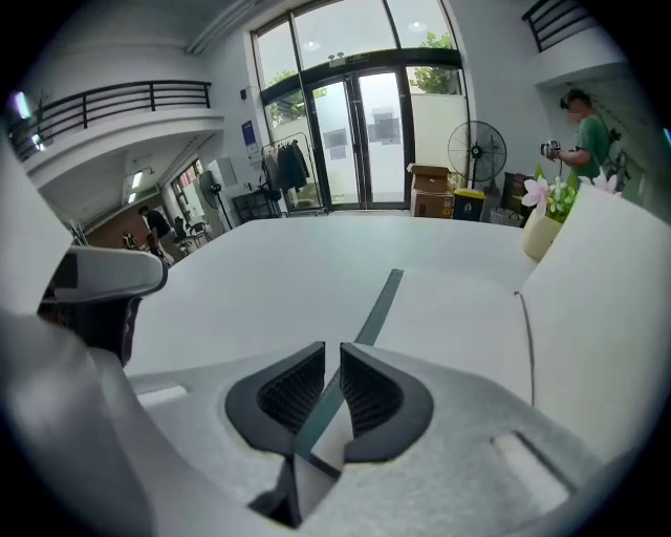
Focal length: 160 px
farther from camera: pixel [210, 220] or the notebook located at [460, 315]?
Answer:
Pixel [210, 220].
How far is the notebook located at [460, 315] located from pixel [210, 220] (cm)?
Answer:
490.0 cm.
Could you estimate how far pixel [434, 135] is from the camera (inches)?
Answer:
68.4 in.
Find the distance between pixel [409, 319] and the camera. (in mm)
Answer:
151 mm.
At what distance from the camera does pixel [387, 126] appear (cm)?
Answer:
191.7 cm.
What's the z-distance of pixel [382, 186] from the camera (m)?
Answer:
2.505 m.
